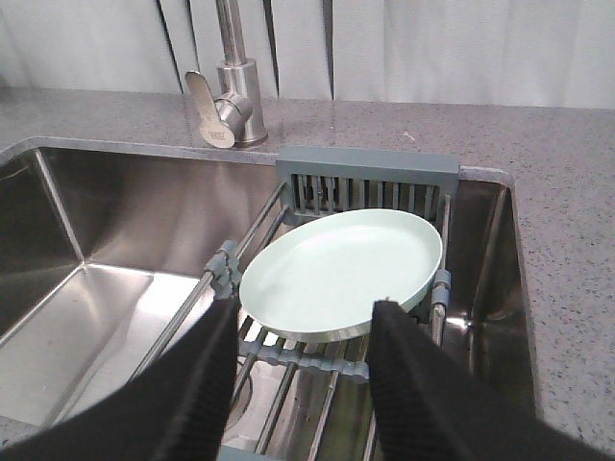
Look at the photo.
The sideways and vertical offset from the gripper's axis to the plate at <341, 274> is 0.036 meters to the right and 0.141 meters down.
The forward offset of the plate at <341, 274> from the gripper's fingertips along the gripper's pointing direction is 0.291 meters.
